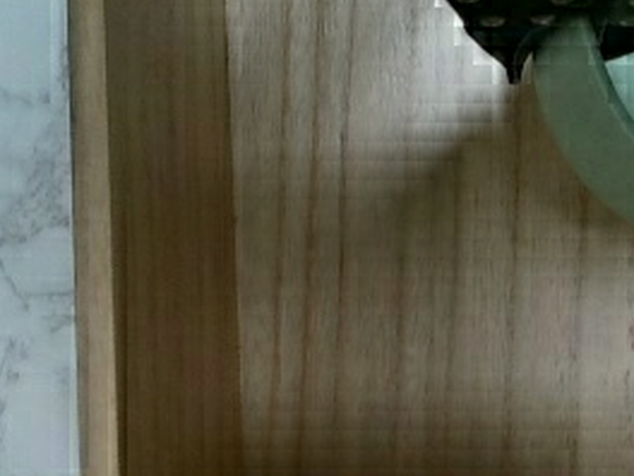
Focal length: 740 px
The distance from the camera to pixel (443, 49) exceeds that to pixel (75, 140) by 0.071 m.
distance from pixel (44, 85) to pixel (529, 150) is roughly 0.188 m
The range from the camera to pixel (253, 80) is 0.246 m.
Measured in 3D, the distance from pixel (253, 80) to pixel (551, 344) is 0.129 m.
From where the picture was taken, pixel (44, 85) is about 0.299 m away.
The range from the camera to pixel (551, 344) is 0.229 m.
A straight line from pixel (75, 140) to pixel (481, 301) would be 0.131 m long.
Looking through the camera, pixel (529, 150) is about 0.231 m away.
